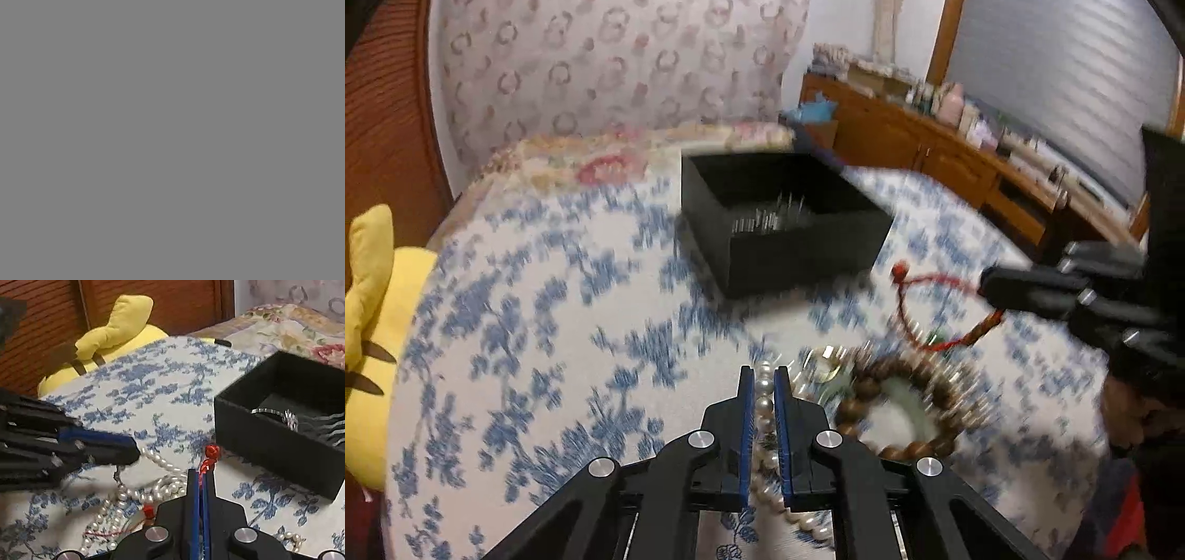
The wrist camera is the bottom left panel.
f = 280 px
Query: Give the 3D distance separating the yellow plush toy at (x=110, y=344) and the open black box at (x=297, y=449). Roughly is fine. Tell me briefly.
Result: Around 0.59m, point to point.
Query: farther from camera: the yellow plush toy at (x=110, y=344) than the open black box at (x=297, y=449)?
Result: Yep
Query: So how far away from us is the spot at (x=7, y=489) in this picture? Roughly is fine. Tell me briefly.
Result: About 0.13m from the camera.
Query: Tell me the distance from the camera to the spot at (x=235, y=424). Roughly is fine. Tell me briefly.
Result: Depth: 0.24m.
